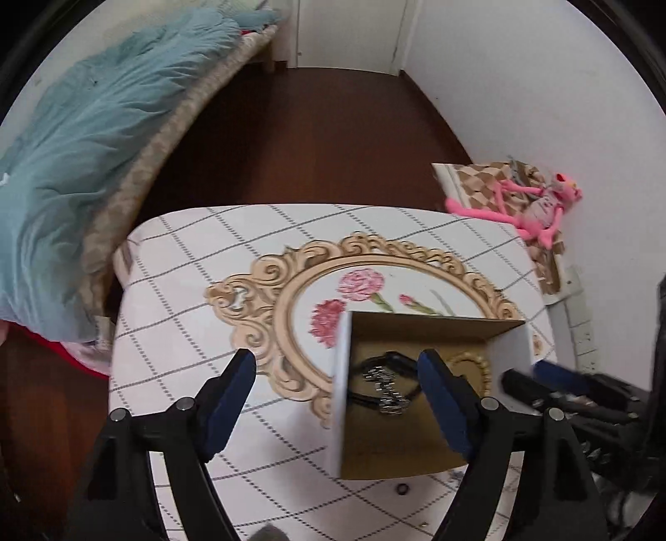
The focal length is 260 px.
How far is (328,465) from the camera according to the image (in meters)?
0.191

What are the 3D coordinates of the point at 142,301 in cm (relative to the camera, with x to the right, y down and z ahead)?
(-22.1, 2.1, 23.5)

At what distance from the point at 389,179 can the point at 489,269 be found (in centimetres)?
80.4

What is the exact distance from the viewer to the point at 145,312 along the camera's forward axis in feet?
0.754

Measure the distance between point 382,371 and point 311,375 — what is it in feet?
0.217

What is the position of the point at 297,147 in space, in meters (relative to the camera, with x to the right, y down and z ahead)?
(-0.165, -0.607, 1.024)

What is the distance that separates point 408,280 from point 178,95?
658mm

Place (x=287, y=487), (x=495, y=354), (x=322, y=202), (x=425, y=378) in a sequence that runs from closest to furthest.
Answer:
(x=425, y=378) < (x=287, y=487) < (x=495, y=354) < (x=322, y=202)

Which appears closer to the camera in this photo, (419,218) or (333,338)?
(333,338)

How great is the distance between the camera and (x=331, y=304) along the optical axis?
0.259 meters

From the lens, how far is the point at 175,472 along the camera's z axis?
0.043 metres

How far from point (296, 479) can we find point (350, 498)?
0.055 metres

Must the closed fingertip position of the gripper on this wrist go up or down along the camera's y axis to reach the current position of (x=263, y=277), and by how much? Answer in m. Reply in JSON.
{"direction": "up", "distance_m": 0.040}

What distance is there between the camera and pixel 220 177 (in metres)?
0.911

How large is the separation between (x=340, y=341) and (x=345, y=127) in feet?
4.144

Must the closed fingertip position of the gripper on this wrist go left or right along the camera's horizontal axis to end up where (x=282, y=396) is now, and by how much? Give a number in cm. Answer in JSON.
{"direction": "left", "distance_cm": 4.7}

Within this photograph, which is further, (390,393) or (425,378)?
(390,393)

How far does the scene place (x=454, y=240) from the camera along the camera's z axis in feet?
1.016

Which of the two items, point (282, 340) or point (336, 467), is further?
point (282, 340)

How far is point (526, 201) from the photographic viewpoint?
0.640 m

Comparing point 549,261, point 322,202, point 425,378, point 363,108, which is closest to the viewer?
point 425,378

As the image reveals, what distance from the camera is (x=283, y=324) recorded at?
0.245 metres

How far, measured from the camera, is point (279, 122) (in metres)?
1.110

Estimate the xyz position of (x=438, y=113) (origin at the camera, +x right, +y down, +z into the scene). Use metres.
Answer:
(0.631, -1.033, 1.218)

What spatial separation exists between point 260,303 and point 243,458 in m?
0.156

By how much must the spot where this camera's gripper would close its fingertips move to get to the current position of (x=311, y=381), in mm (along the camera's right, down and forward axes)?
(-22, 57, 94)

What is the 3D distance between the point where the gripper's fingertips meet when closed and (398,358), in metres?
0.099
